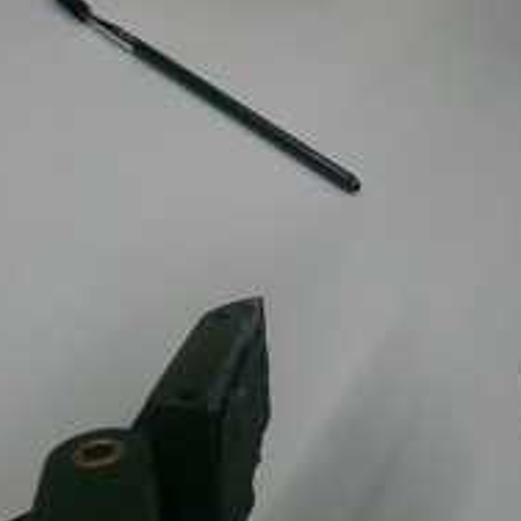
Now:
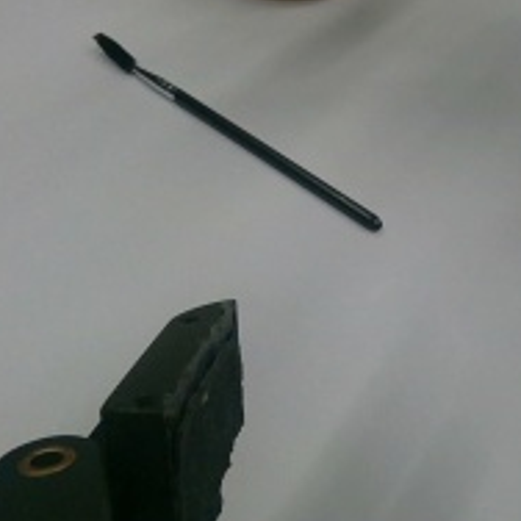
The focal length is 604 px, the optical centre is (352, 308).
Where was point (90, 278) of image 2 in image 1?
[39, 245]
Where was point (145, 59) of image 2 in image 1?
[100, 8]
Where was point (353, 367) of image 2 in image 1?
[331, 341]
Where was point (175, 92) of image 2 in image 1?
[134, 43]
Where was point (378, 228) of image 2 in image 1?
[356, 190]
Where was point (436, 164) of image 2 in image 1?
[419, 124]
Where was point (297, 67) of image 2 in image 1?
[270, 19]
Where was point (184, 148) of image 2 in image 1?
[145, 104]
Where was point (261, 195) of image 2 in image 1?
[230, 155]
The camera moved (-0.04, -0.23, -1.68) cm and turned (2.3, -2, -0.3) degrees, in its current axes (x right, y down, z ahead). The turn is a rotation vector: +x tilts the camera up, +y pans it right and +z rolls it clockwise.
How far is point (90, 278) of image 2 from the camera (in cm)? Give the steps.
Same point in image 1: (39, 245)
Lens distortion: small
With the camera's turn undone = (39, 245) rotated by (-2.3, 2, 0.3) degrees = (67, 269)
Shift in x = 67 − 90 = -23 px
Pixels from centre = 67 − 352 = -285 px
Depth = (focal length × move right − pixels from centre × move ahead) ÷ shift = (604 × (-0.04) − (-285) × (-1.68)) ÷ (-23) = (-24.16 − 478.8) ÷ (-23) = -502.96 ÷ (-23) = 21.9 cm
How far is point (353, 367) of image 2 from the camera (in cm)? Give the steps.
Same point in image 1: (331, 341)
Lens distortion: small
With the camera's turn undone = (331, 341) rotated by (-2.3, 2, 0.3) degrees = (352, 365)
Shift in y = 365 − 367 = -2 px, too small to triangulate
Depth by eye ≈ 20.5 cm
